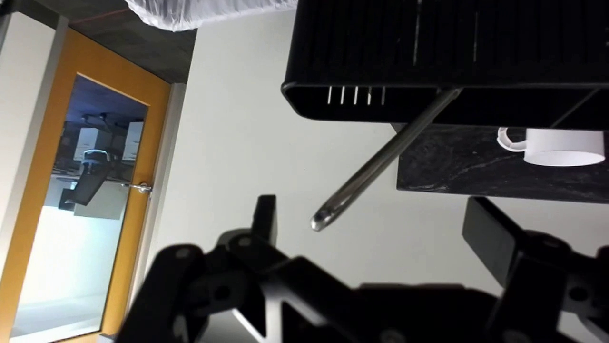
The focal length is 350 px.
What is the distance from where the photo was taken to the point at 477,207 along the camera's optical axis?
149 mm

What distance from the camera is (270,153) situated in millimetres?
825

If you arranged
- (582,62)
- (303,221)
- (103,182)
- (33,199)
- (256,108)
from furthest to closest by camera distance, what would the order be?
1. (103,182)
2. (33,199)
3. (256,108)
4. (303,221)
5. (582,62)

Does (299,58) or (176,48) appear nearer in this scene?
(299,58)

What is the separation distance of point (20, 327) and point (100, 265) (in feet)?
1.875

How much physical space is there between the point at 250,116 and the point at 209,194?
0.222m

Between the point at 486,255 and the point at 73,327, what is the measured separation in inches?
122.51

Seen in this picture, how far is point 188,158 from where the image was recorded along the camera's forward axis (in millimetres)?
938

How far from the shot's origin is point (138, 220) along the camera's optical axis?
108.12 inches

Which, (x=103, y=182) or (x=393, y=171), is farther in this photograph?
(x=103, y=182)

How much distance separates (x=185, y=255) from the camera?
0.105 meters

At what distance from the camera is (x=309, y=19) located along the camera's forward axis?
0.223 meters

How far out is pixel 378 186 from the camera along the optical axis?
0.697 meters

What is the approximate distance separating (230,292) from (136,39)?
2732 mm

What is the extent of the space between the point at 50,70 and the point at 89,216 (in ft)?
3.563

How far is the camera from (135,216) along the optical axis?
2726mm

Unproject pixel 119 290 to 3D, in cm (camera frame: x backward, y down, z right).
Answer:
(-260.2, 88.2, -139.2)

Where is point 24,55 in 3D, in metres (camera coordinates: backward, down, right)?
(-2.003, -0.665, -1.616)

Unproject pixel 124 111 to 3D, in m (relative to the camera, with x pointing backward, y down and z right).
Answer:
(-3.115, -0.543, -1.624)

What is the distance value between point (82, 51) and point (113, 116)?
35.68 inches

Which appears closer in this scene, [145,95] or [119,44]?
[119,44]

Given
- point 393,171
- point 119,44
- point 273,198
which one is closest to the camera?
point 273,198

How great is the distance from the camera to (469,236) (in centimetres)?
15.7
